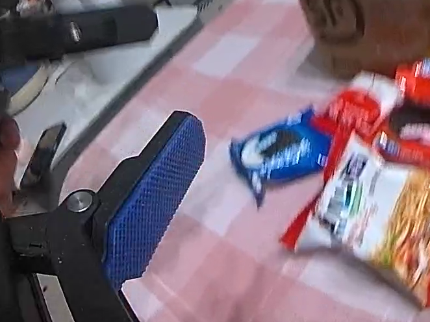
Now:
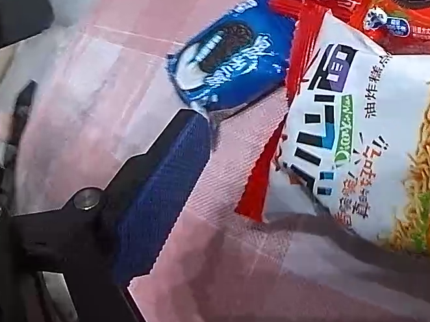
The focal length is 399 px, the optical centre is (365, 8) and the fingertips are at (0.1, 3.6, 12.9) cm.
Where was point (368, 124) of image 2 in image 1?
[369, 198]
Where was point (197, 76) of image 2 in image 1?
[258, 160]
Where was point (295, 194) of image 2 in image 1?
[321, 232]
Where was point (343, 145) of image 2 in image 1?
[354, 207]
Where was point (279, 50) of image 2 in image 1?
[317, 151]
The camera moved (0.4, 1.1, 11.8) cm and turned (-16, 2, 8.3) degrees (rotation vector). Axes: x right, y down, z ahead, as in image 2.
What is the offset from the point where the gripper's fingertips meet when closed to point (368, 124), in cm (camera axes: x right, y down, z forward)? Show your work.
In image 1: (369, 198)
Lens distortion: too large to triangulate
Depth by eye ≈ 11.8 cm
Right of the camera ≈ 0.1 cm
Down from the camera ≈ 3.6 cm
From the fingertips = (right, down, depth) - fingertips = (0.1, 3.6, 11.8) - (0.1, 3.6, 12.9) = (0.0, 0.0, -1.1) cm
If I closed now, would that point be between the fingertips? yes
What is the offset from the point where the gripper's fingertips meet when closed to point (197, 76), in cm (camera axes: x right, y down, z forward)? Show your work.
In image 1: (258, 160)
Lens distortion: too large to triangulate
Depth by eye ≈ 17.4 cm
Right of the camera ≈ -7.9 cm
Down from the camera ≈ 3.2 cm
From the fingertips = (right, down, depth) - fingertips = (-7.9, 3.2, 17.4) - (0.1, 3.6, 12.9) = (-8.0, -0.4, 4.5) cm
If I closed now, would that point be between the fingertips? no
